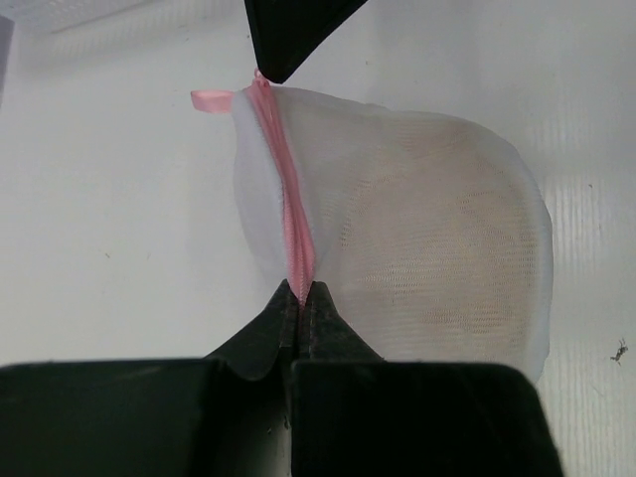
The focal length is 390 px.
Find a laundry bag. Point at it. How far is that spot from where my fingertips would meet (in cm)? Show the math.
Where the fingertips would meet: pixel (305, 286), depth: about 14.9 cm
Laundry bag: pixel (411, 211), depth: about 27.9 cm
Ahead = object depth - fingertip depth = 27.9 - 14.9 = 13.0 cm
Right of the fingertips: about 7.1 cm
Down from the fingertips: about -4.0 cm
Distance = sqrt(ahead^2 + right^2 + down^2) = sqrt(13.0^2 + 7.1^2 + (-4.0)^2) = 15.3 cm
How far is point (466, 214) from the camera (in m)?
0.276
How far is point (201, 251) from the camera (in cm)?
35.6
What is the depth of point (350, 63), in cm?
34.4
